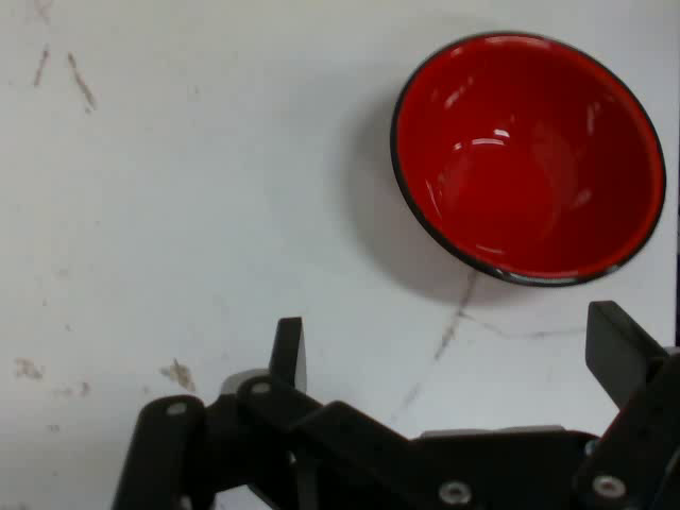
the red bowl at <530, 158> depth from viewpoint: 41.1cm
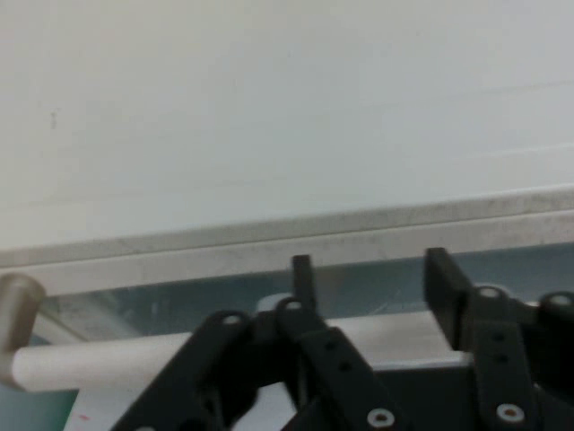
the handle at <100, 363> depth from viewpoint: 22.7cm
